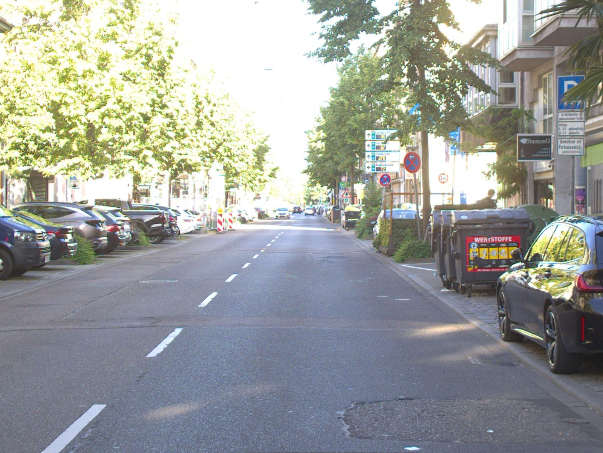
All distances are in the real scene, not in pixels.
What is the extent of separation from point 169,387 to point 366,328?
5.75 metres

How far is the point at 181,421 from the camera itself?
30.6 feet

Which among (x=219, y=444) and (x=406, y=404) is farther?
(x=406, y=404)

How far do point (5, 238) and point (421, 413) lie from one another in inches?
732

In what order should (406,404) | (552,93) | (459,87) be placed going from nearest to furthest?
(406,404)
(459,87)
(552,93)

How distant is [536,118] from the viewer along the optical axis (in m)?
42.0

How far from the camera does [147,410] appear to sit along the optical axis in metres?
9.83

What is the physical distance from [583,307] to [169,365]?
4.06 m

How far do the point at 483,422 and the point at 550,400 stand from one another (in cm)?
151

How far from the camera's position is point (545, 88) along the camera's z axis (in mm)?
40625

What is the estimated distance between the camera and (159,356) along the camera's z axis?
1327cm

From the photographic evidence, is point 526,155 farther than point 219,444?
Yes

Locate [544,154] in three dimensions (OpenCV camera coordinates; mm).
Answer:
(7055, -2058, 37415)

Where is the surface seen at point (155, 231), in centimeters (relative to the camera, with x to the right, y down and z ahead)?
(-535, 19, 4726)

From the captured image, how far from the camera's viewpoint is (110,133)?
4946 centimetres

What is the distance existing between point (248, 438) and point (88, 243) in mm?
23162

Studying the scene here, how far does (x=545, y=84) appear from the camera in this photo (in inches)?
1599

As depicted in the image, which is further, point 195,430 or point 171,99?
point 171,99

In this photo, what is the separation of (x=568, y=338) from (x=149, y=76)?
36520 mm

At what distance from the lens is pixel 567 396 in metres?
10.9

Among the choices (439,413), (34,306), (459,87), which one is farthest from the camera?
(459,87)

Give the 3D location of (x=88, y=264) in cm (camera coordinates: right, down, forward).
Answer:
(-546, 97, 3314)

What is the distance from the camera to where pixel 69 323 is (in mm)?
17489
